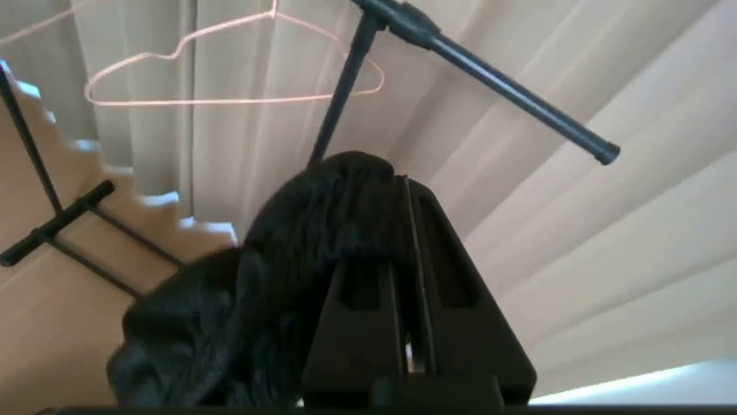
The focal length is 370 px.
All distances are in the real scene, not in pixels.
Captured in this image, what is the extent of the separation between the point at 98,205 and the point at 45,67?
490 millimetres

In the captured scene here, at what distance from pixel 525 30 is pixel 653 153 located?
0.988 feet

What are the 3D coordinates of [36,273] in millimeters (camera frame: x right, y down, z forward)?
(-1067, 208, 1185)

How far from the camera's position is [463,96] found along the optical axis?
2.376 feet

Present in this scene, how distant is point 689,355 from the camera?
3.003 ft

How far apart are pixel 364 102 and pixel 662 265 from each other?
0.714 meters

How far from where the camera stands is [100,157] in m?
1.467

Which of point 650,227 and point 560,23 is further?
point 650,227

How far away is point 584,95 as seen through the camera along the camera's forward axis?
614 millimetres

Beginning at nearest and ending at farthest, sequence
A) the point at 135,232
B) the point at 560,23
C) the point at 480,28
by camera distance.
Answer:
the point at 560,23, the point at 480,28, the point at 135,232

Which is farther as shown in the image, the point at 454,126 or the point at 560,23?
the point at 454,126

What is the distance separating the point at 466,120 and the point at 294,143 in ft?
1.682

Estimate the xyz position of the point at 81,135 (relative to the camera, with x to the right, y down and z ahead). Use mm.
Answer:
(-1161, -294, 1492)

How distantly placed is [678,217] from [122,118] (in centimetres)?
159.0

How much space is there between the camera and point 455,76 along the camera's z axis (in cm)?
71.4

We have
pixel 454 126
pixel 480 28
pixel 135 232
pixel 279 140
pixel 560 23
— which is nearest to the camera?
pixel 560 23

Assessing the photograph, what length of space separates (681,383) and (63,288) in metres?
1.784

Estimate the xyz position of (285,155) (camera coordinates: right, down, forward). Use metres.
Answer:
(-0.245, -0.156, 1.093)

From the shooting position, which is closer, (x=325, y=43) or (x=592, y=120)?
(x=592, y=120)

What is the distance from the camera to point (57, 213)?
1260 millimetres

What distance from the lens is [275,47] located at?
2.637ft

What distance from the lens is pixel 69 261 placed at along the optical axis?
1.239 meters

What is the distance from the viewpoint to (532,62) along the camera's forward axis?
1.973ft
